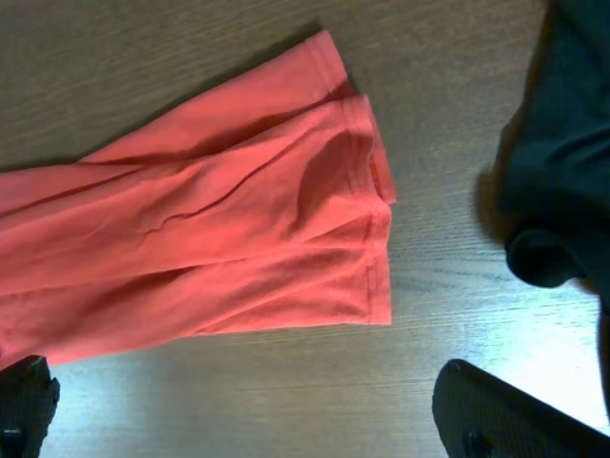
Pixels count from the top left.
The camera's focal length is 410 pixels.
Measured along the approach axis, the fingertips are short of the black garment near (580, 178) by 15.5 cm.
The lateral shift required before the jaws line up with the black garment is 19.2 cm to the right.
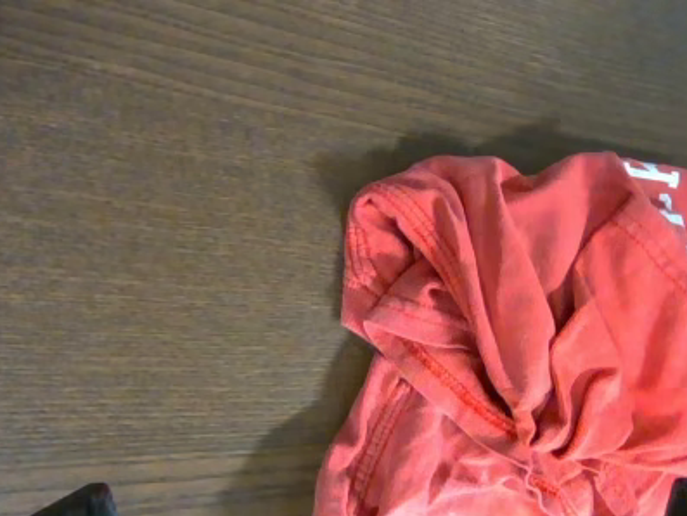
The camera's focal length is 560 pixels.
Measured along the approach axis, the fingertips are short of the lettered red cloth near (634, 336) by 13.7 cm.
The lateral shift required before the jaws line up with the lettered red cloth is 10.1 cm to the right.
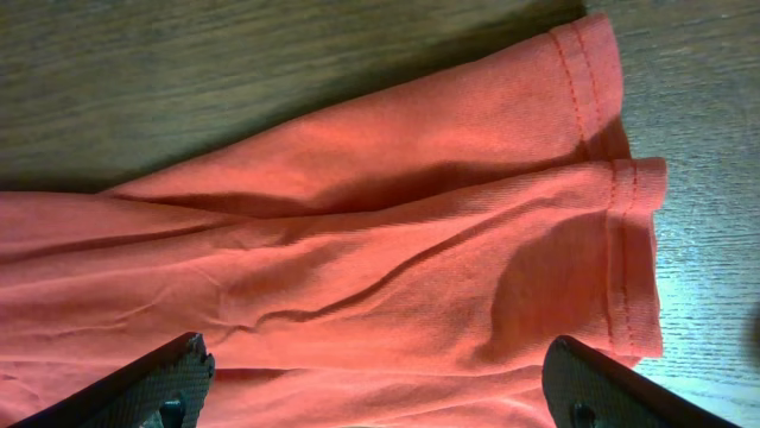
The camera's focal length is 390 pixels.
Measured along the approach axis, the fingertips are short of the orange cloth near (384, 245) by 5.6 cm.
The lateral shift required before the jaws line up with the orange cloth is 0.3 cm to the right.
